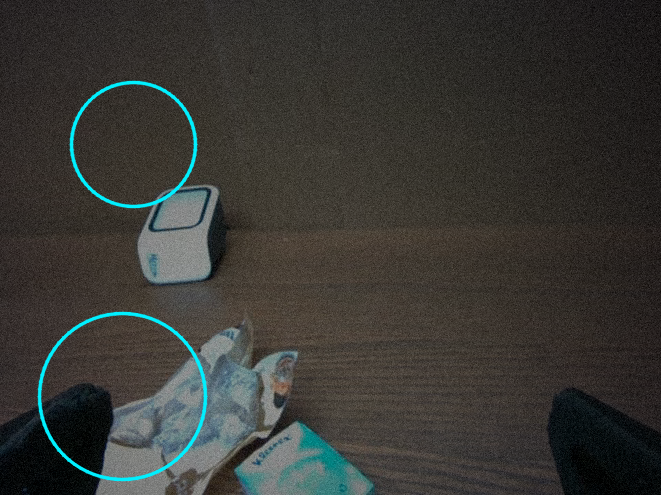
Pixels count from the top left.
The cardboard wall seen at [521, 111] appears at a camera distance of 52cm.
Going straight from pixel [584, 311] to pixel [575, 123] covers 24cm.
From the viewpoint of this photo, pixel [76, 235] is 78cm away.
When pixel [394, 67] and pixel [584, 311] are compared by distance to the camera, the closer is pixel [584, 311].
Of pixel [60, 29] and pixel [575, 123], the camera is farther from pixel [60, 29].
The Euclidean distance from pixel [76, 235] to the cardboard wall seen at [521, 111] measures 73cm.
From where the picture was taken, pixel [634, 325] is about 38cm away.
